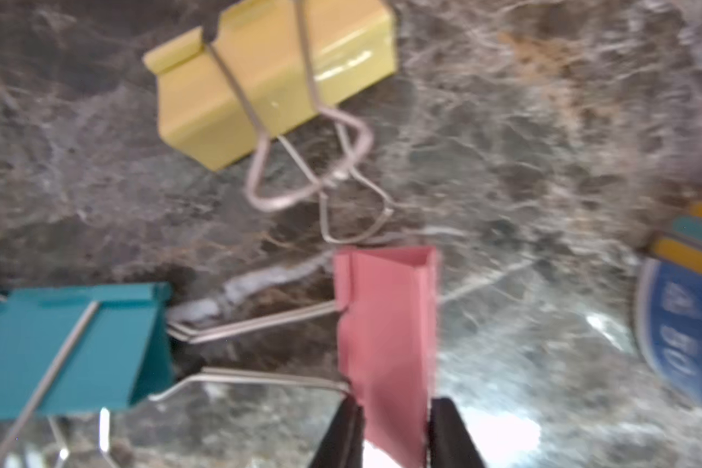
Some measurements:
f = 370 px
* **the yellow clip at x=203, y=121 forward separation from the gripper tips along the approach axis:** 8 mm.
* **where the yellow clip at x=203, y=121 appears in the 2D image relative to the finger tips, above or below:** Above.
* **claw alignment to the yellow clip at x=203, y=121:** Left: 37 mm and up: 70 mm.
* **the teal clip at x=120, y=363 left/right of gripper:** Left.
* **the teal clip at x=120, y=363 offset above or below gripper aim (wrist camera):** Up: 22 mm.
